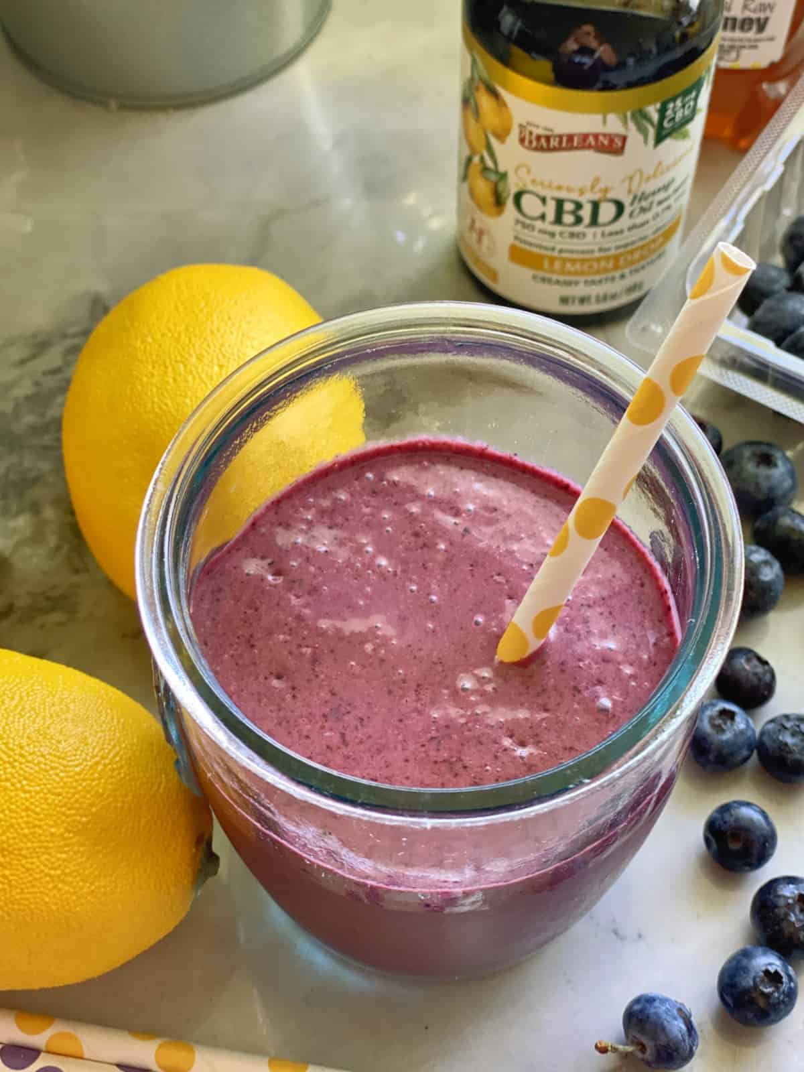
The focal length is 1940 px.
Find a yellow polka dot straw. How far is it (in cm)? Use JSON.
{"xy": [626, 448], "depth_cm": 31.4}
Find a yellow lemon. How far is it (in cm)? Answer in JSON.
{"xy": [171, 384], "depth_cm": 39.1}
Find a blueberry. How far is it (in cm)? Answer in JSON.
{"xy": [757, 986], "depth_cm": 37.1}
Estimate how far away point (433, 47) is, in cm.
55.0
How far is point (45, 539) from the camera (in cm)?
44.5
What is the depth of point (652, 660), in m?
0.350
